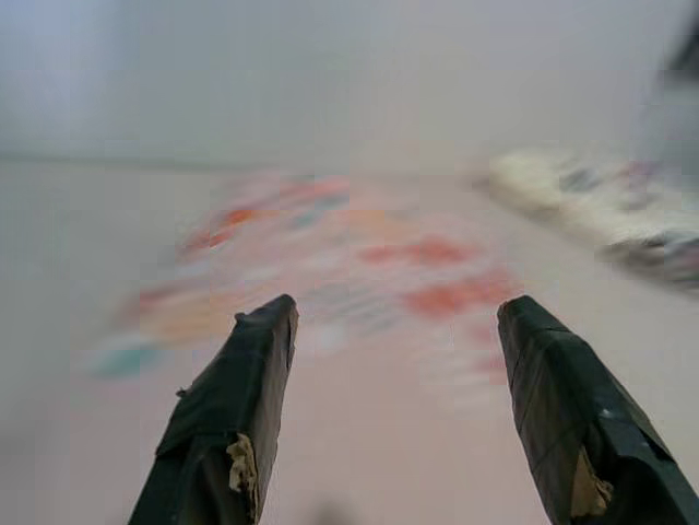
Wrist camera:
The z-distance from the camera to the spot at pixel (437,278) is 0.315 m.
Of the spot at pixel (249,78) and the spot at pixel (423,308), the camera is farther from the spot at pixel (249,78).
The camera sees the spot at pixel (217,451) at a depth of 0.062 m.
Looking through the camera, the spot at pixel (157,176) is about 0.769 m away.
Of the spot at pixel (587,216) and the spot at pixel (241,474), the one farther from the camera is the spot at pixel (587,216).
